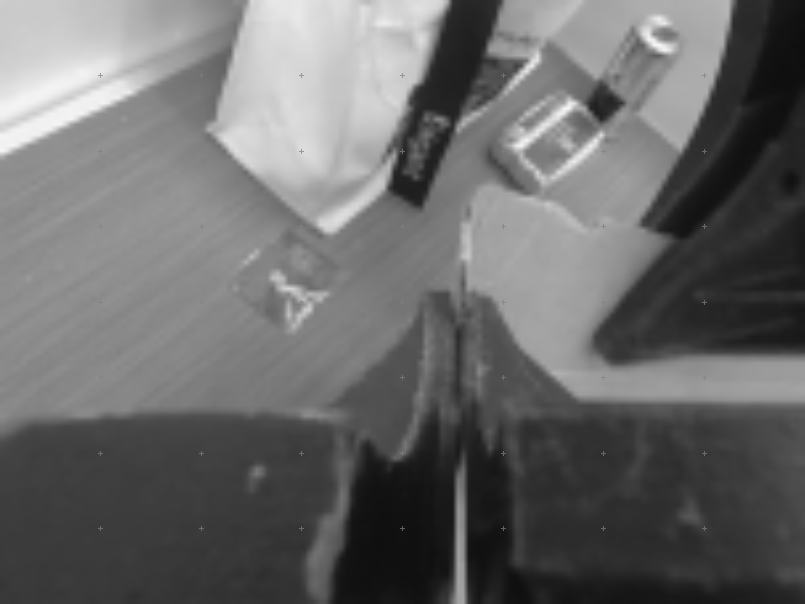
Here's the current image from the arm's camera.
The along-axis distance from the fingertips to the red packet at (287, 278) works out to 22.4 centimetres.
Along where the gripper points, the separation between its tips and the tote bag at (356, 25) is 27.7 centimetres.
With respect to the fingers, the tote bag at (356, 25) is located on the left.
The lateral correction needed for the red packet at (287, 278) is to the left.
